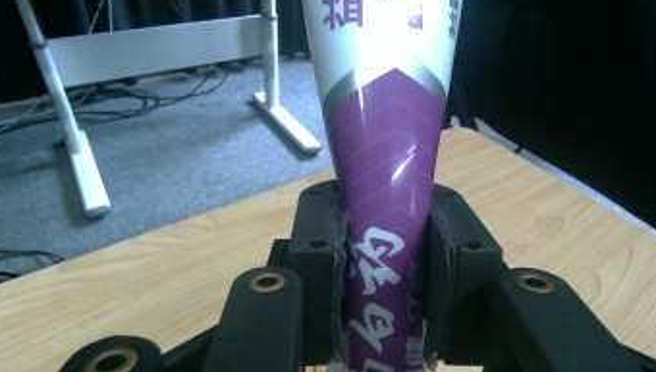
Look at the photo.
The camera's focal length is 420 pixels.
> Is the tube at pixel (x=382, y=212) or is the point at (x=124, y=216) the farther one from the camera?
The point at (x=124, y=216), I'd say.
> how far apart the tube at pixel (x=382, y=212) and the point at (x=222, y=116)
1809 millimetres or so.
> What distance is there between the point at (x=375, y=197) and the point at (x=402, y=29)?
It comes to 31 millimetres.
